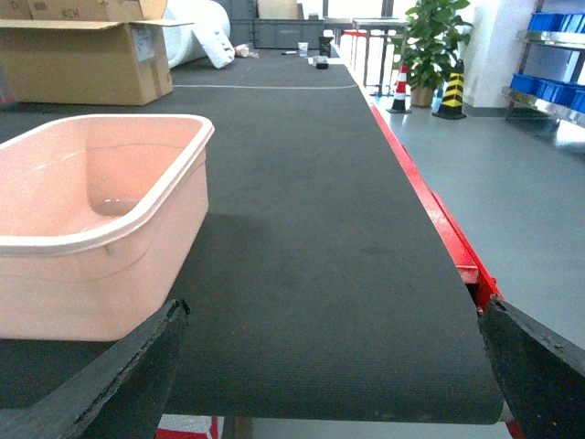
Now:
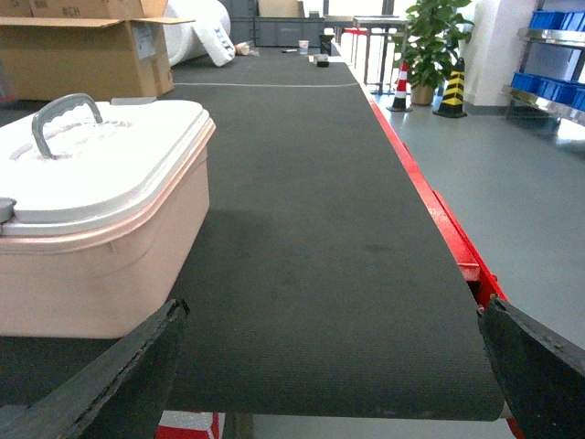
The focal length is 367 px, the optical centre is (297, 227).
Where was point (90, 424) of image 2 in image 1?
on the gripper
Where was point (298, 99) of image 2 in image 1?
[297, 101]
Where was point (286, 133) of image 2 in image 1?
[285, 135]
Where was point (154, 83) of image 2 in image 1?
[154, 85]
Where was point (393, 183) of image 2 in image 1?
[392, 185]
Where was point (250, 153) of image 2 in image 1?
[249, 155]
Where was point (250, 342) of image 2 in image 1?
[248, 345]
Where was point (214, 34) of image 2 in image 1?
[213, 36]
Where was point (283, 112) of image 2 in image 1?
[282, 114]
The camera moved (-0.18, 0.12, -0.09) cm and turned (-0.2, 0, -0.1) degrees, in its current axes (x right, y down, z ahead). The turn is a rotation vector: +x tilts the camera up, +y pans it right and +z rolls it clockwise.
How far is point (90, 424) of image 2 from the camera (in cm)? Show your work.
In image 1: it moves with the camera, so can't triangulate
Estimated depth ≈ 6.6 cm
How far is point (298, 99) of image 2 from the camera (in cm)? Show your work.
In image 1: (297, 101)
Lens distortion: small
Without the rotation = (297, 101) rotated by (0.2, 0, 0.1) degrees = (297, 100)
Parallax in x = 297 - 298 = -1 px, too small to triangulate
Estimated depth ≈ 130.2 cm
